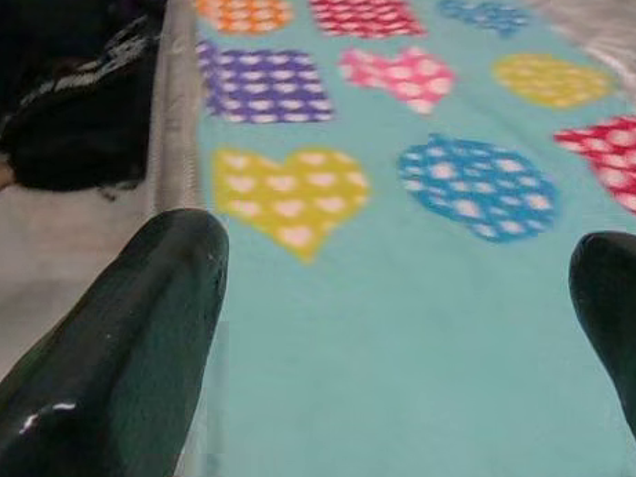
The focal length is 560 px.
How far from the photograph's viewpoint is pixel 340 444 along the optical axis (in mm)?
263

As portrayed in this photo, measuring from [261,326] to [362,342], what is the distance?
0.055 metres

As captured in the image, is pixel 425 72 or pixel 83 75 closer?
pixel 425 72

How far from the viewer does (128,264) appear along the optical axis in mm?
80

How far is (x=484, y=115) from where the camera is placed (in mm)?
510

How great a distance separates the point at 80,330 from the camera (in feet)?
0.219

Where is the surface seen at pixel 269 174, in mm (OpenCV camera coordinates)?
(-35, -47, 416)

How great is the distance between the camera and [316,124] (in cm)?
47.4

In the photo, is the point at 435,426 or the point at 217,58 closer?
the point at 435,426

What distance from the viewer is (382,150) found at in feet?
1.484

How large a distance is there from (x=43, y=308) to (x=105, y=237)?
0.449ft

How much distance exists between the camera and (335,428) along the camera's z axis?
0.880 ft

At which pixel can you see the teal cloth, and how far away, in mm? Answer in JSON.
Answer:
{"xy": [377, 337], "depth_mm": 310}

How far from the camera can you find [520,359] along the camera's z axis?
0.305 m

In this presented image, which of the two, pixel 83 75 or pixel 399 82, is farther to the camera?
pixel 83 75

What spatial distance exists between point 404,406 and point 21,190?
0.874 m

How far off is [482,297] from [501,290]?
1.6 centimetres

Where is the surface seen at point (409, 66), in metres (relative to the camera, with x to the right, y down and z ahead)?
(0.096, -0.180, 0.574)
